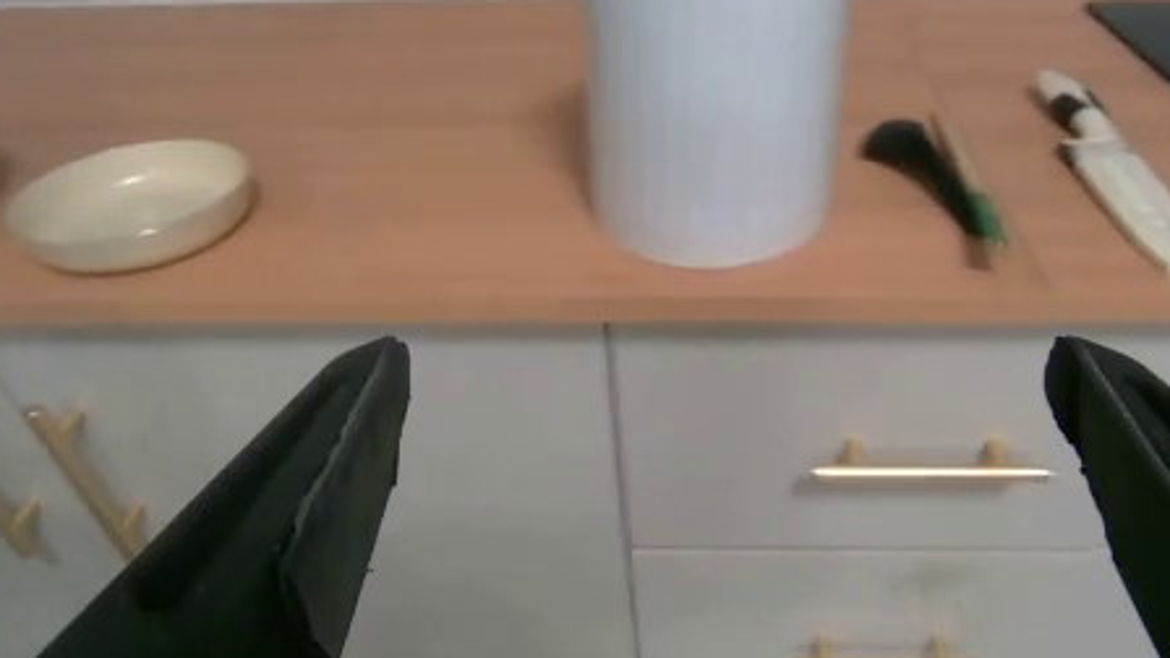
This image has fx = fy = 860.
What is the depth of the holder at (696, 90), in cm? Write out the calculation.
Real size ≈ 13.1 cm
Edges: (588, 90), (839, 90)
Apparent size = 839 − 588 = 251 px
Distance = focal length × real size ÷ apparent size = 860 × 13.1 ÷ 251 = 44.9 cm
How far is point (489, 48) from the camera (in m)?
0.76
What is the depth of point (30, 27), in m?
0.86
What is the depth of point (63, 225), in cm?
52.3
